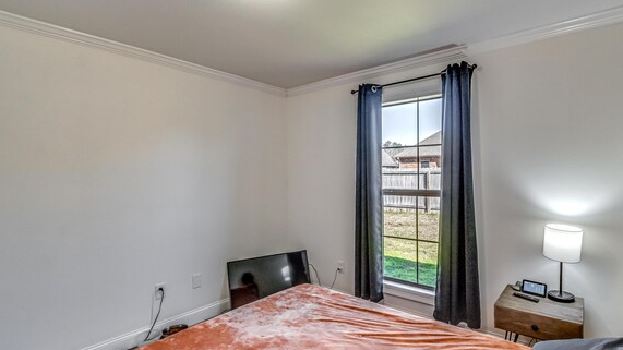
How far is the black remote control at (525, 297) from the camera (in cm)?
200.9
